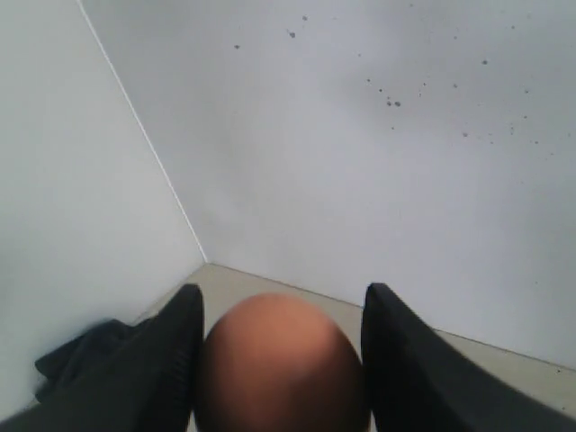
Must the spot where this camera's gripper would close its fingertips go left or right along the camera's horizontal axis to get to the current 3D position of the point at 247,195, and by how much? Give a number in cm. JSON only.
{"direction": "left", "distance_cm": 6.3}

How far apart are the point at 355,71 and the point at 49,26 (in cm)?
50.9

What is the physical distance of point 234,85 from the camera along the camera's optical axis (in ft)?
1.94

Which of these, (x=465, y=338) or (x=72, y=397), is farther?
(x=465, y=338)

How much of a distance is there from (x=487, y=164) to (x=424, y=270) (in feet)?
0.59

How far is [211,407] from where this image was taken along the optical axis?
9.3 cm

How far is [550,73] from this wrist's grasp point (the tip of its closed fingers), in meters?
0.33

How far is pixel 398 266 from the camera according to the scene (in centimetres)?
57.7

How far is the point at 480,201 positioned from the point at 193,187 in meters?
0.52

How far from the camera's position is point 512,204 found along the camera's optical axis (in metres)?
0.43

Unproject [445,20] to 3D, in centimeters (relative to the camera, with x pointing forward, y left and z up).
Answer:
(37.4, -13.3, 14.8)

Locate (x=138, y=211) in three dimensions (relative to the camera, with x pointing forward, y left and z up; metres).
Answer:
(0.832, 0.277, -0.025)

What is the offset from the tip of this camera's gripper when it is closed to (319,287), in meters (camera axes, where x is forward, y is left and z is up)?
(0.607, -0.056, -0.116)

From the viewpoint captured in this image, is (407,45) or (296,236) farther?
(296,236)

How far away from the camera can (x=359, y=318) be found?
661 mm

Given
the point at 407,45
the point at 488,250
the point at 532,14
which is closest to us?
the point at 532,14

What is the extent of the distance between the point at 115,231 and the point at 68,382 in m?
0.25

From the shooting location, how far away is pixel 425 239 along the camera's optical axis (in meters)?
0.52

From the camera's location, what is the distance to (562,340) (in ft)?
1.56

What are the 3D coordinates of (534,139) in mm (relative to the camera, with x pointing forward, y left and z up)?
(380, -210, 49)

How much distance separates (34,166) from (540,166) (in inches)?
26.83

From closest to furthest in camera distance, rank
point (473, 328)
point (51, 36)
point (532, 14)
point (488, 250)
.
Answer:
point (532, 14) → point (488, 250) → point (473, 328) → point (51, 36)

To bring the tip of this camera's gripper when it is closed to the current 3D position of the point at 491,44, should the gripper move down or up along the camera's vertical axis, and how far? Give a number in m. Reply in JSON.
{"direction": "up", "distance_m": 0.155}

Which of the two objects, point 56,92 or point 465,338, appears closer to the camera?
point 465,338

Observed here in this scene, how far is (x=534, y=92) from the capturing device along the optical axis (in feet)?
1.18

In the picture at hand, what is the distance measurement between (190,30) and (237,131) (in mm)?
147

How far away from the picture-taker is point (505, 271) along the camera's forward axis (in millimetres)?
474
